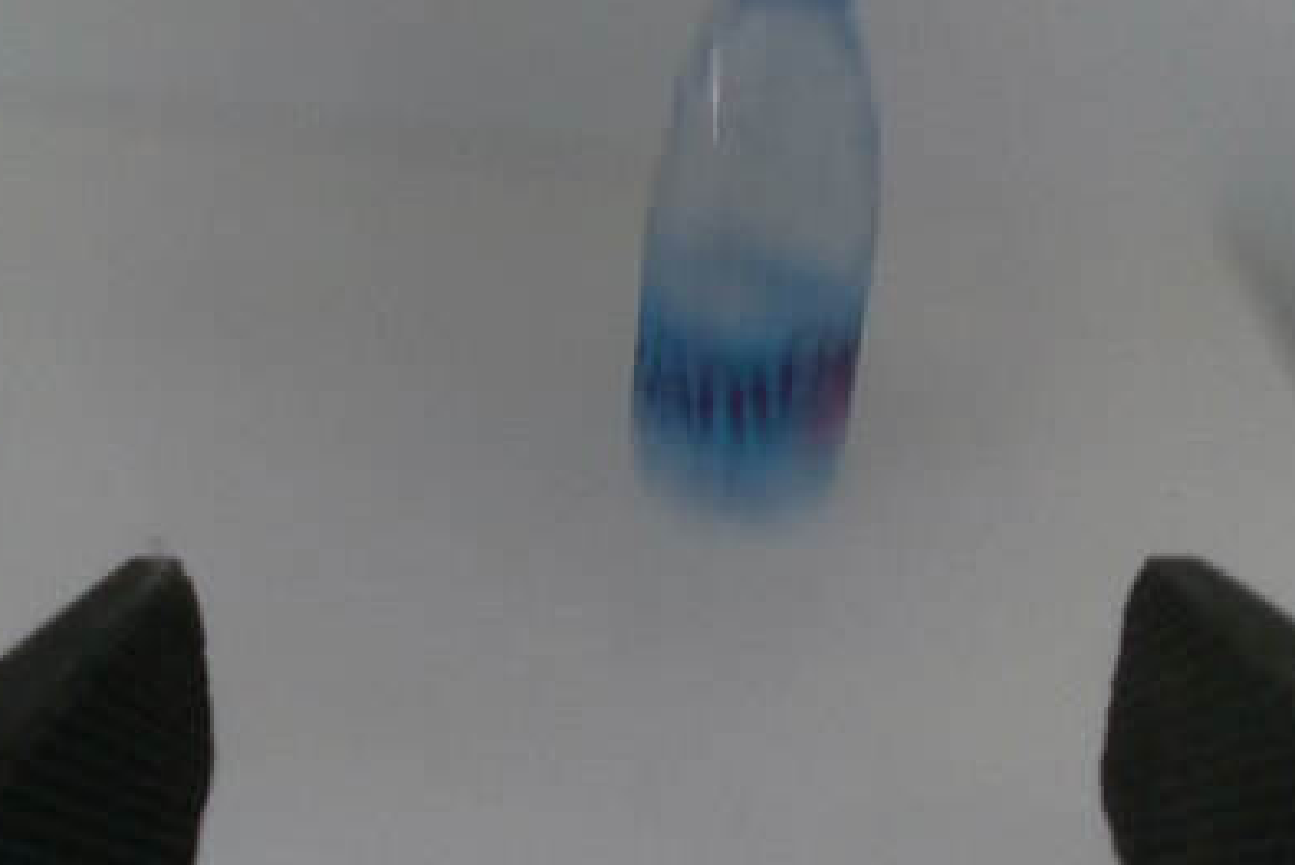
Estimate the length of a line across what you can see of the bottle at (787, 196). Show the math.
Physical span ≈ 6.0 cm
Edges: (655, 179), (877, 209)
Apparent span = √((877 - 655)² + (209 - 179)²) = 224 px
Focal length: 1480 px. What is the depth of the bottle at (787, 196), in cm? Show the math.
Depth = focal length × physical span / apparent span = 1480 × 6.0 / 224 = 39.6 cm
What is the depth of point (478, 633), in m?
0.374
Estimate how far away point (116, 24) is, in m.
0.633
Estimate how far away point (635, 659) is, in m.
0.369
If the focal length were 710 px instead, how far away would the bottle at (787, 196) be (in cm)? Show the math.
Depth = focal length × physical span / apparent span = 710 × 6.0 / 224 = 19.0 cm
